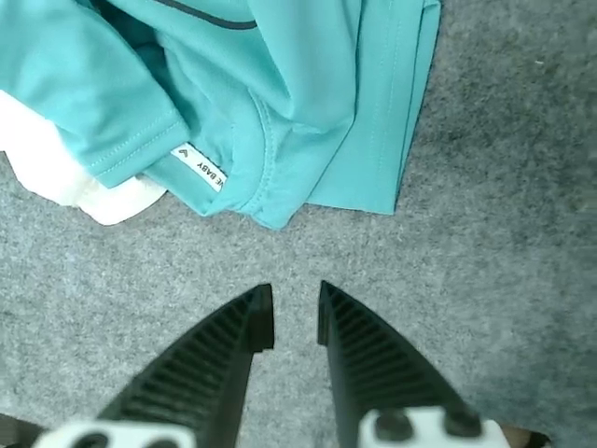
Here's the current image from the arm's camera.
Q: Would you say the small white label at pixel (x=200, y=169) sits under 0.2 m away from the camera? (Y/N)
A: N
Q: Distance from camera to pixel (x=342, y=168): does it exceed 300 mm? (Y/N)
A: N
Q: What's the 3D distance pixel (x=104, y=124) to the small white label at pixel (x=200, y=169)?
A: 5 cm
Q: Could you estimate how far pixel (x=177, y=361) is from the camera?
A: 10 cm
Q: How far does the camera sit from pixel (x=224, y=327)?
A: 11 cm
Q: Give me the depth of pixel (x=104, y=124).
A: 21 cm
